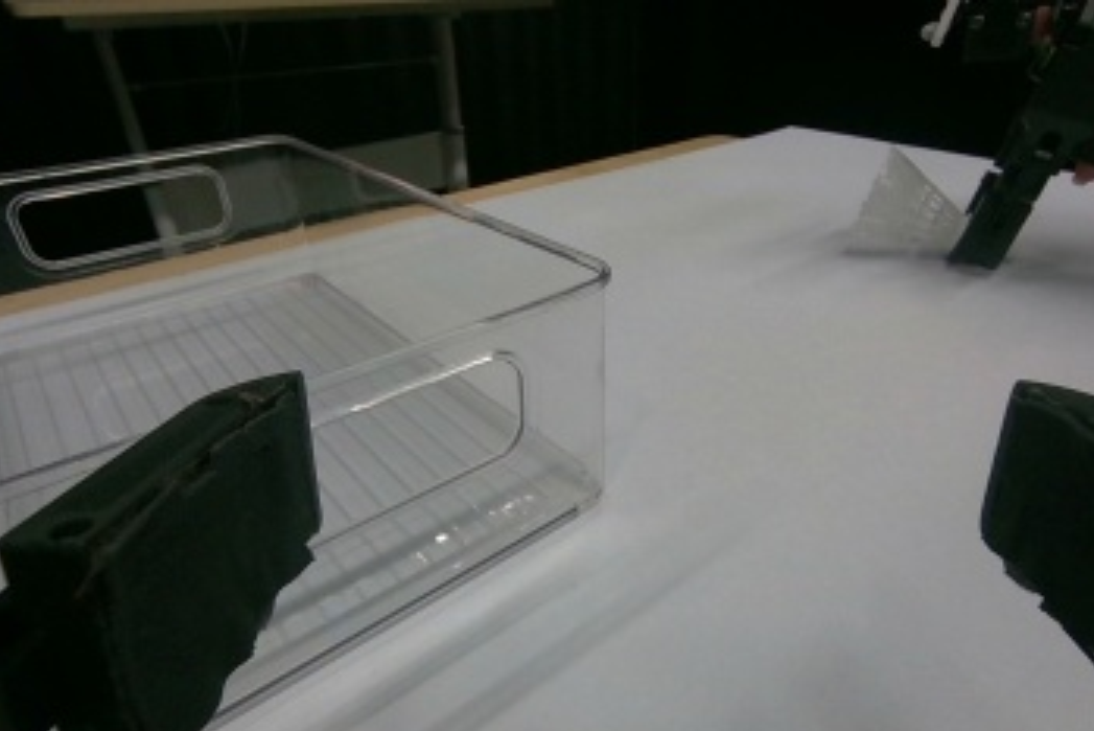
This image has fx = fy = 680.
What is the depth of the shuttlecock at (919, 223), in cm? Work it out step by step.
Real size ≈ 5.6 cm
Edge pixels: (866, 196), (953, 240)
Apparent size = √((953 - 866)² + (240 - 196)²) = 97 px
Depth = focal length × real size / apparent size = 680 × 5.6 / 97 = 39.3 cm
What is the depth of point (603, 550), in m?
0.201
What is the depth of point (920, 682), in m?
0.164
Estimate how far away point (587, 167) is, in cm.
64.9
